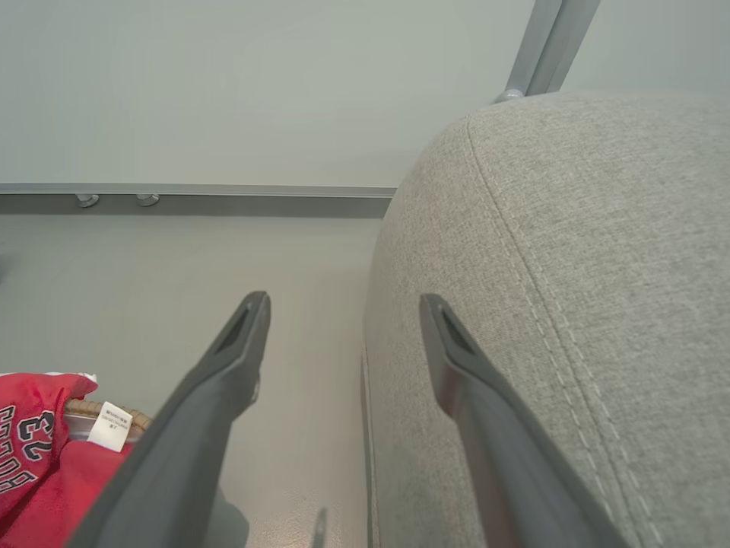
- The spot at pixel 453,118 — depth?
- 53.3 centimeters
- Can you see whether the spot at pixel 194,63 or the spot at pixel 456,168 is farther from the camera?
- the spot at pixel 194,63
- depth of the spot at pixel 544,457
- 6.4 centimeters
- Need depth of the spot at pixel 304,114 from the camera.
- 50.5 centimeters
